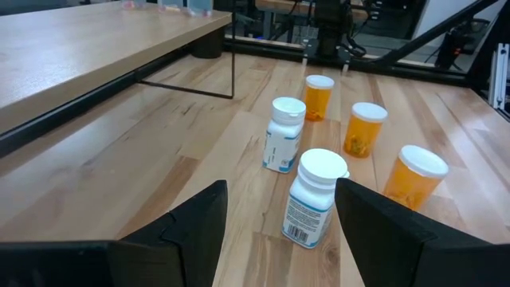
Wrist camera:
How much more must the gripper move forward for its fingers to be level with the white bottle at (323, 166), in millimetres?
approximately 95 millimetres

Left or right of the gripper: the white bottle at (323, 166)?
right

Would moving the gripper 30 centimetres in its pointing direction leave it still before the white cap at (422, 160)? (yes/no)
no

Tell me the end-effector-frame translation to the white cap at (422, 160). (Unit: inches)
5.9 inches right, 1.7 inches down and 5.3 inches forward

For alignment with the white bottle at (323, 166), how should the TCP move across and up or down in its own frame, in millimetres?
43 millimetres right and 32 millimetres down

